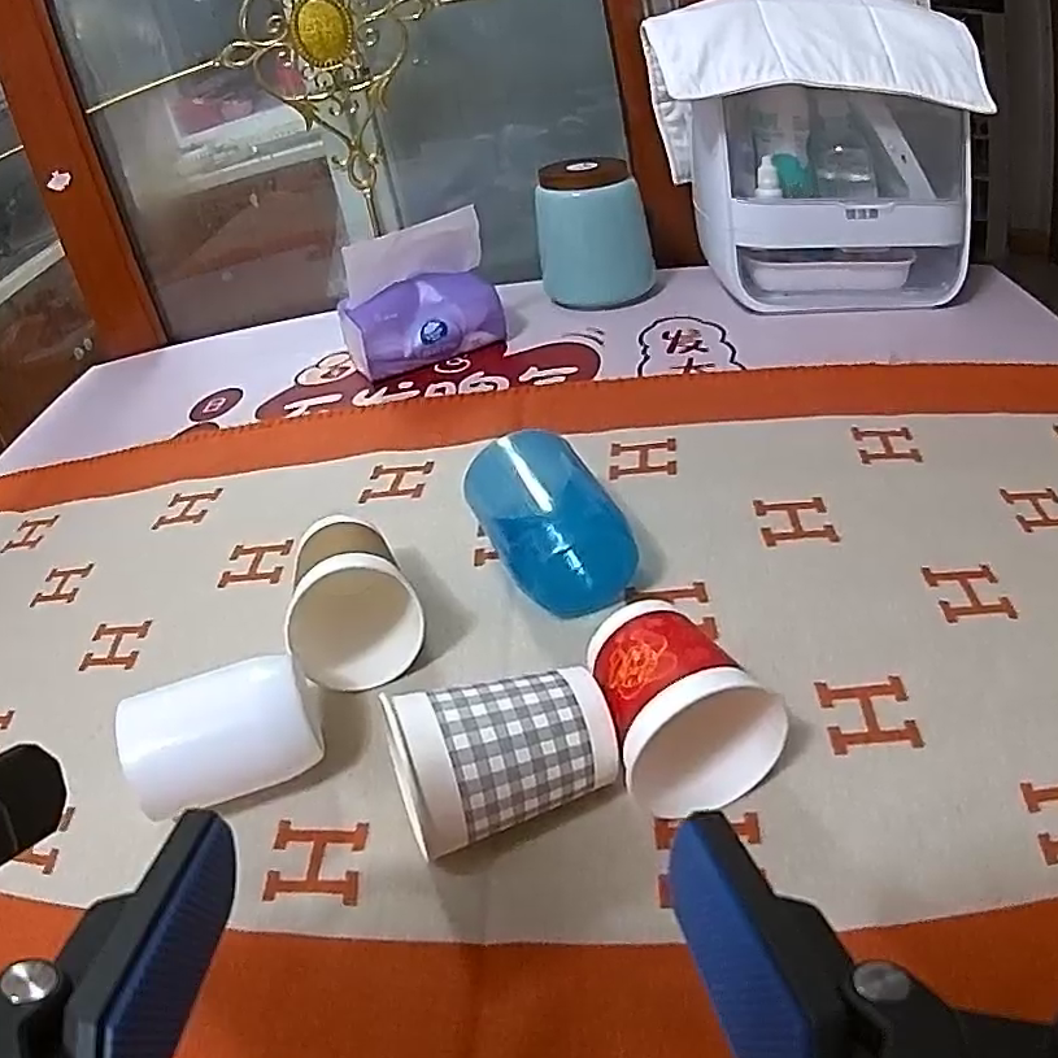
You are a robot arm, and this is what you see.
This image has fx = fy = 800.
Prompt: Nearer to camera: the grey checked cup at (503, 760), or the blue plastic cup at (554, 529)?
Response: the grey checked cup

Prompt: what is distance of the red cup at (684, 708) to the camera
Response: 11.1 inches

Prompt: Farther one, the brown paper cup at (353, 606) or the white cup at (217, 736)?
Response: the brown paper cup

Prompt: need width of the white cup at (217, 736)
Response: 2.4 inches

